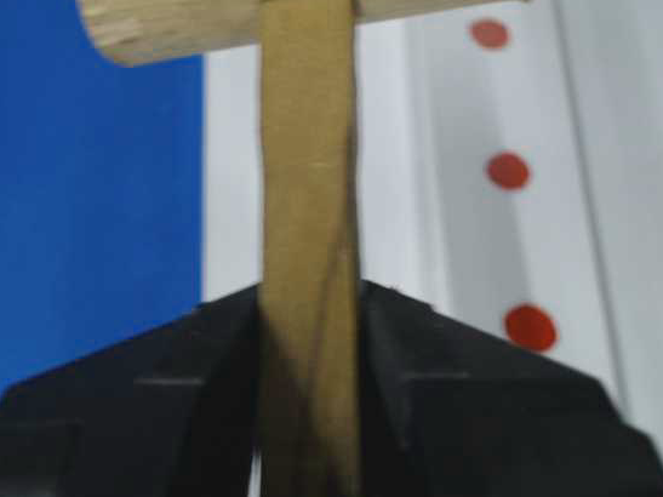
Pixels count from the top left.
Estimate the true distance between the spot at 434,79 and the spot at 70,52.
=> Around 5.7 inches, point to point.
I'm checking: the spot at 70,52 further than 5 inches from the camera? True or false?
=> True.
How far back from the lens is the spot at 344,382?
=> The depth is 4.7 inches.
